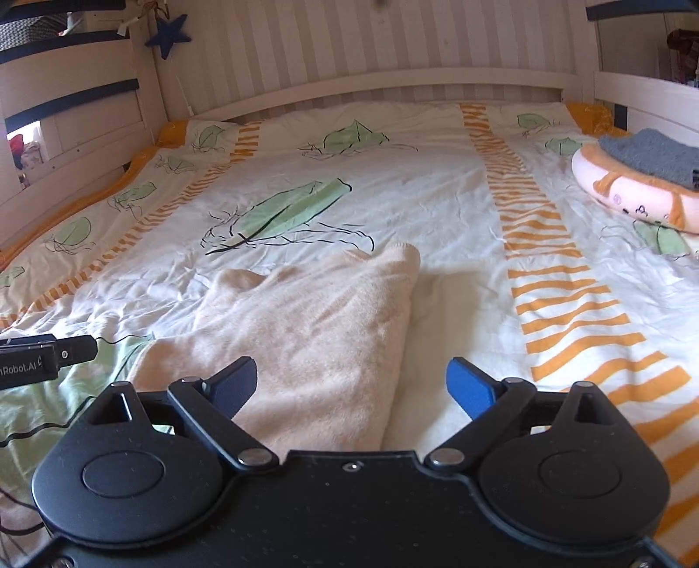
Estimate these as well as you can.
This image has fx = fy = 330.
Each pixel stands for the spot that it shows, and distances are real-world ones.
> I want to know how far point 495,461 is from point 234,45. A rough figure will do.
61 inches
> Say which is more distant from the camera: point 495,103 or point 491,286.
point 495,103
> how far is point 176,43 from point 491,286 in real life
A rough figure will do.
65 inches
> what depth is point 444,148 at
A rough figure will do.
31 inches
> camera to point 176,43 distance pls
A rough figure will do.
41 inches
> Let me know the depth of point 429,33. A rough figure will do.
37 inches
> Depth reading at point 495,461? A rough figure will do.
2 inches
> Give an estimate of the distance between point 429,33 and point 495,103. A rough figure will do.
15 inches
